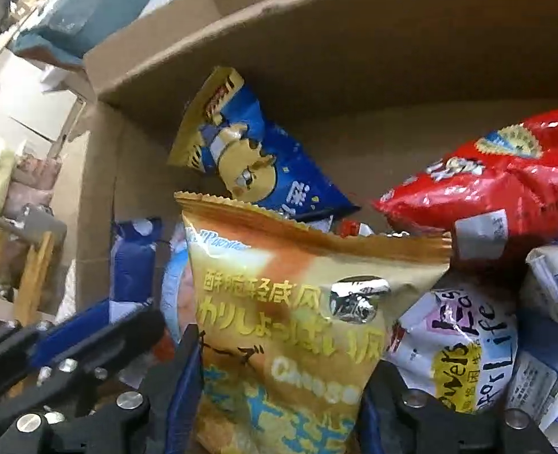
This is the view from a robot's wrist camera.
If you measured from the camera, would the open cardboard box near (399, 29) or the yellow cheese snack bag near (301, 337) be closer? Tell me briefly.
The yellow cheese snack bag.
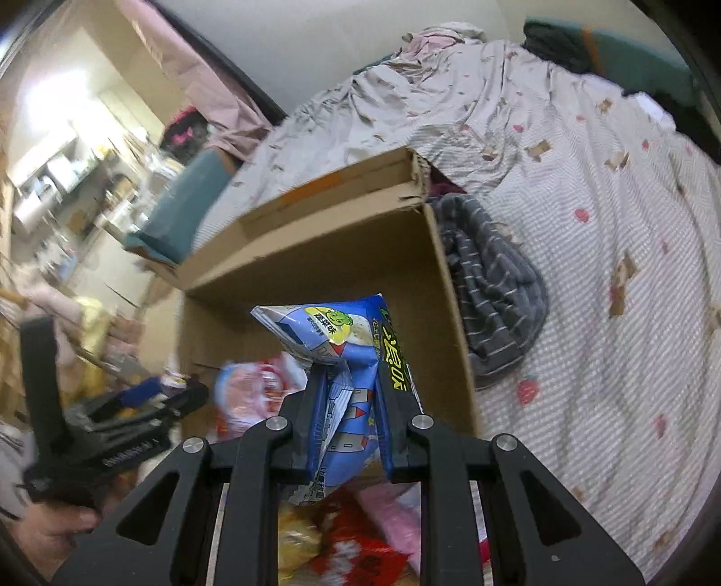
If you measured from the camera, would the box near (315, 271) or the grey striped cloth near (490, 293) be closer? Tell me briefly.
The grey striped cloth.
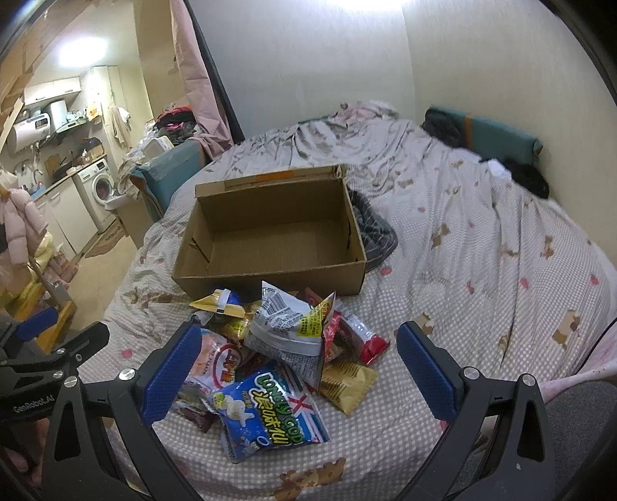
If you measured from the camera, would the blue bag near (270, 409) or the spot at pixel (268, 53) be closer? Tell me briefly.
The blue bag near (270, 409).
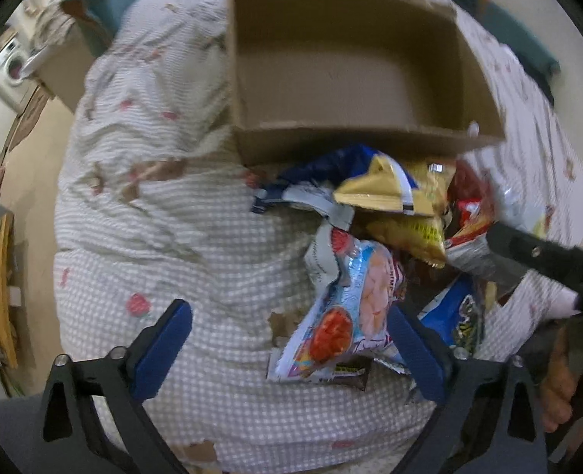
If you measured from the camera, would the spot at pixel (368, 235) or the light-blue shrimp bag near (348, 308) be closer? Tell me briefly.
The light-blue shrimp bag near (348, 308).
